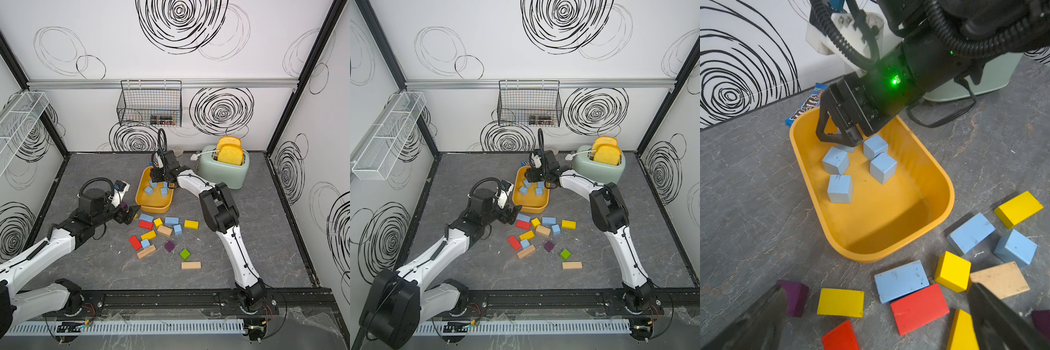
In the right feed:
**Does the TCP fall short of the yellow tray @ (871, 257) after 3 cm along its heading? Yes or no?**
Yes

